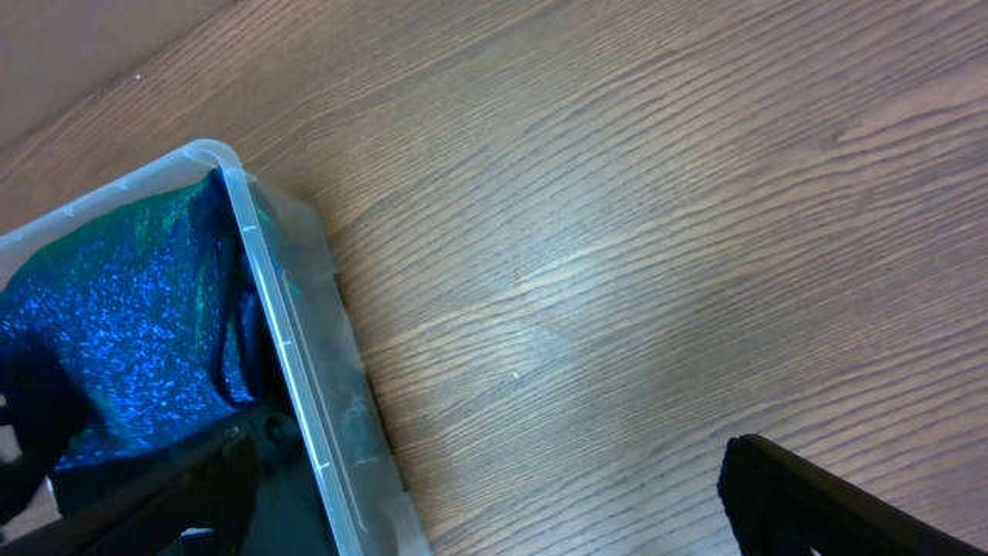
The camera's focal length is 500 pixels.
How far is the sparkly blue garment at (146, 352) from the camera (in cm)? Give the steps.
Actual size ≈ 16.7 cm
Opposite edges: (94, 219), (180, 439)
Apparent size = √((180 - 94)² + (439 - 219)²) = 236 px
Depth = focal length · actual size / apparent size = 500 · 16.7 / 236 = 35.4 cm
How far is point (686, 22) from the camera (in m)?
0.406
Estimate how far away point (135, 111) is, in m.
0.521
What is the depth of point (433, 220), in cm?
44.5
